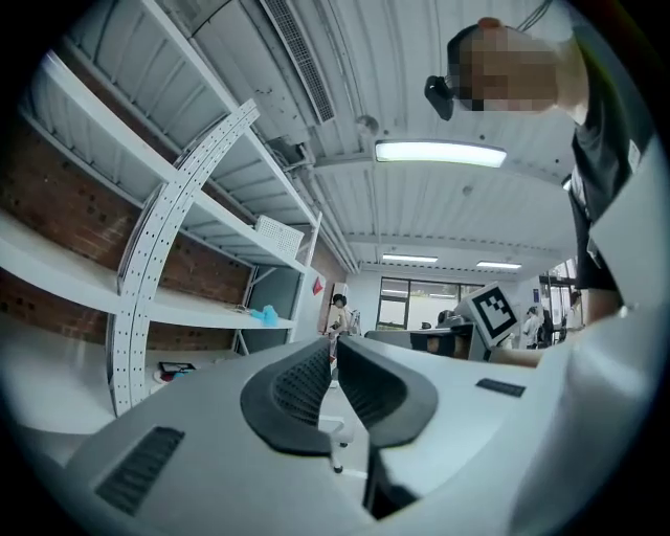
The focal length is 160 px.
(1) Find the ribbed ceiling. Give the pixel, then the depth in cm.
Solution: (472, 216), 207 cm
